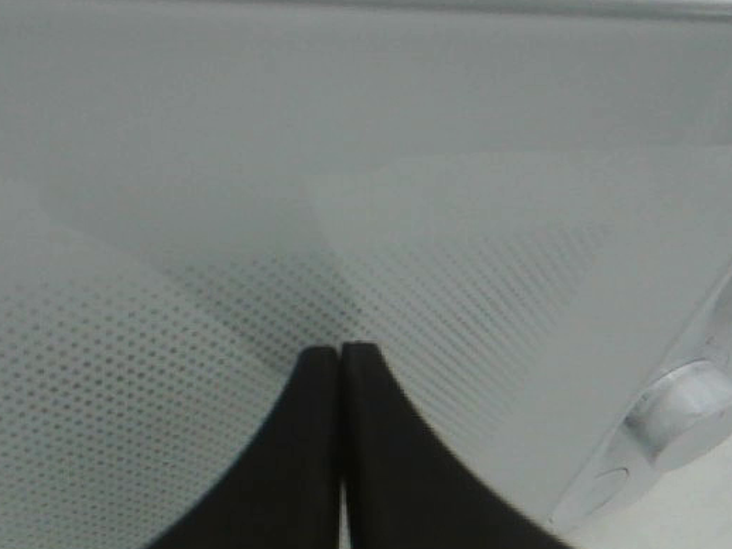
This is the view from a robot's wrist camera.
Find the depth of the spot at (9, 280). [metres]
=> 0.095 m.
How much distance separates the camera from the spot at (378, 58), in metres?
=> 0.097 m.
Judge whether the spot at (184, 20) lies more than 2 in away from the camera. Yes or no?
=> Yes.
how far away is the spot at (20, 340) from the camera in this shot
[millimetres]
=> 102 mm.
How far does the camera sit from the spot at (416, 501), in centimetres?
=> 7.5 cm.
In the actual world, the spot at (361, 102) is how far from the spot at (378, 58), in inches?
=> 0.3 in.
